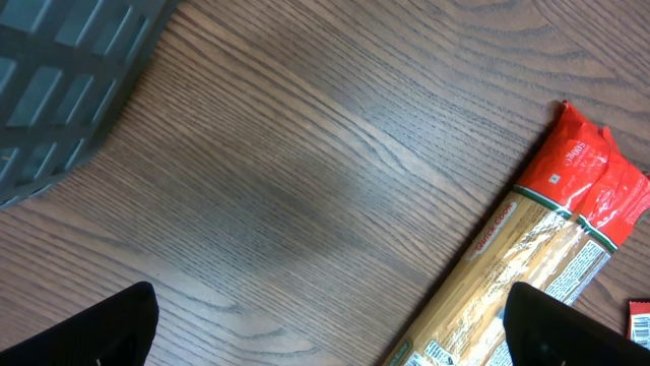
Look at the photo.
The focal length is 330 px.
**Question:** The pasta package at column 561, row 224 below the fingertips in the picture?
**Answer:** no

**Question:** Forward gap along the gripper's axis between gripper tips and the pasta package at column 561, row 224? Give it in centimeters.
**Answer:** approximately 11.4 centimeters

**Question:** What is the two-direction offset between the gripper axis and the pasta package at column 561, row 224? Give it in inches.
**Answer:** 6.2 inches to the right, 1.9 inches down

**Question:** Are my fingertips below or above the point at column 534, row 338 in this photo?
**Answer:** above

